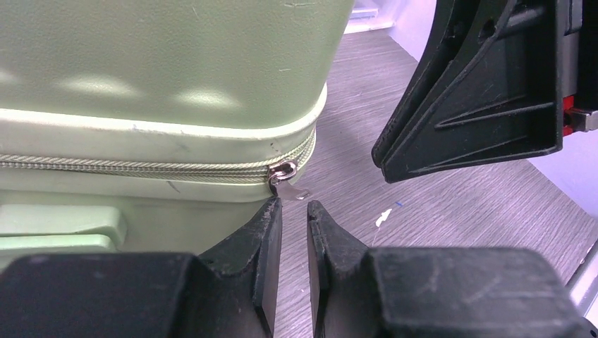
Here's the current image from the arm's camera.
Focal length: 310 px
[request] The arm must reach the luggage seen at [163, 93], starting from the zip seen at [273, 172]; which direction across the image is that, right or left?
[reply] left
[request] Poking the luggage seen at [163, 93] so it moves away from the image's vertical centre line: left or right side?
[reply] right
